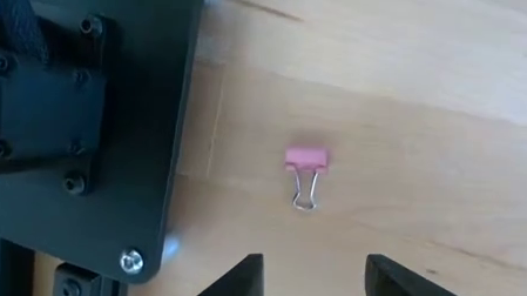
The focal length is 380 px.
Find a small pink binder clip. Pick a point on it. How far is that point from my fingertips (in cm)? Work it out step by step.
Where the fingertips would meet: pixel (305, 270), depth ≈ 11.0 cm
Small pink binder clip: pixel (306, 159), depth ≈ 13.9 cm
Forward = object depth - fingertip depth = 13.9 - 11.0 = 2.9 cm
Right of the fingertips ≈ 0.3 cm
Down from the fingertips ≈ -3.5 cm
Straight-line distance = sqrt(forward^2 + right^2 + down^2) = sqrt(2.9^2 + 0.3^2 + (-3.5)^2) = 4.6 cm
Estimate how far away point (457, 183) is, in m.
0.130
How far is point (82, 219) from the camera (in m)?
0.142
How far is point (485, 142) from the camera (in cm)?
12.6
